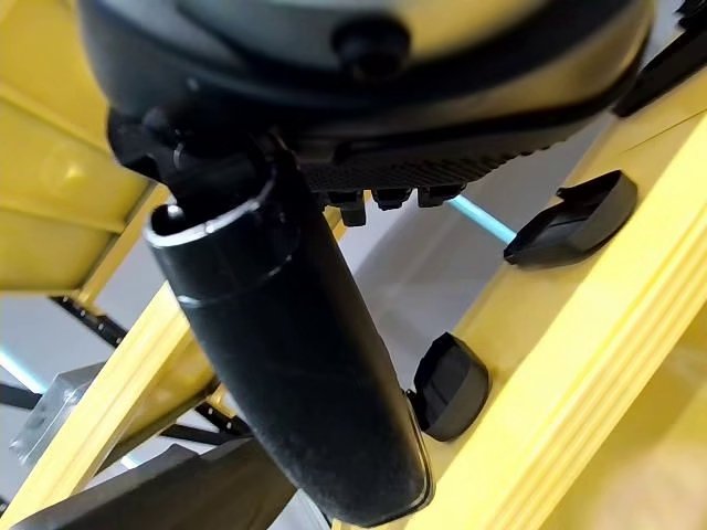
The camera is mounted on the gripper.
Depth to point column 387, row 361, please. A rough figure will do.
=> 0.08 metres
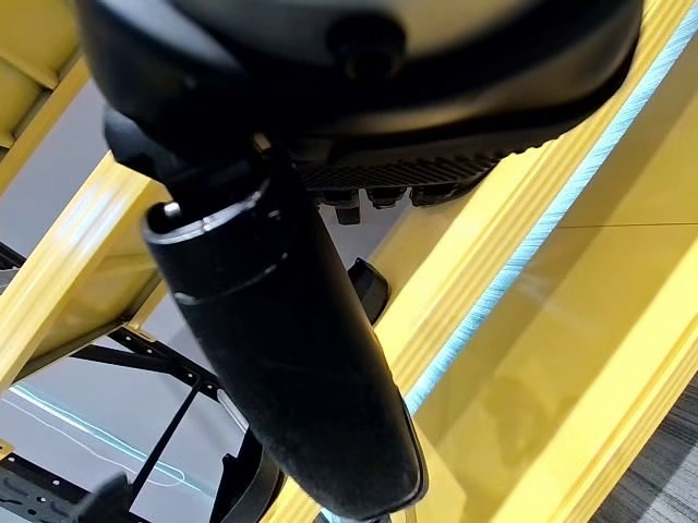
Depth to point column 278, row 451, please. A rough figure will do.
=> 0.07 metres
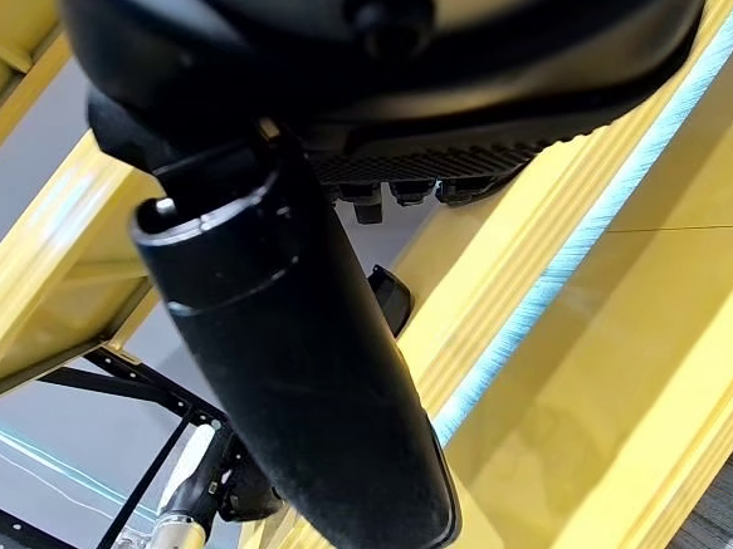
Depth to point column 200, row 356, please. A rough figure will do.
=> 0.07 metres
